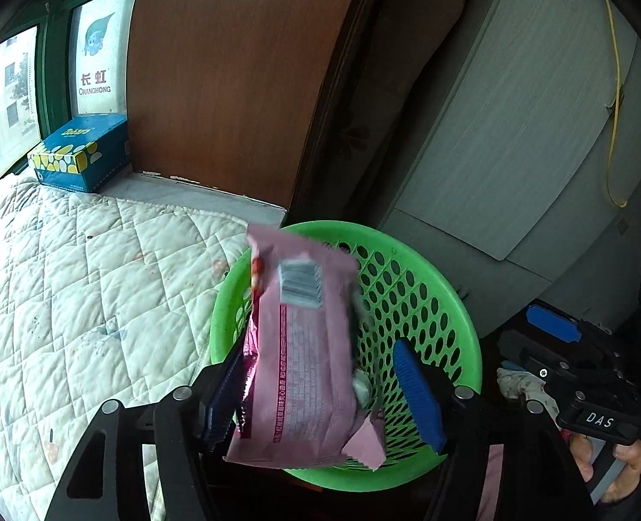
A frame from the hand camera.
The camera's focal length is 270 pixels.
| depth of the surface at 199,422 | 2.4 in |
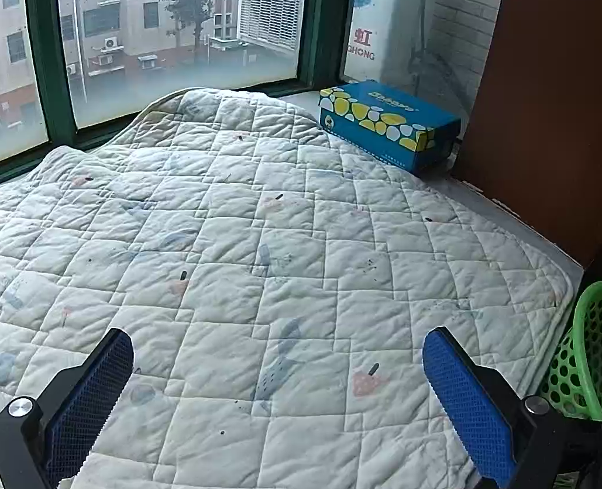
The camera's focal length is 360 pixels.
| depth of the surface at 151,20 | 21.2 in |
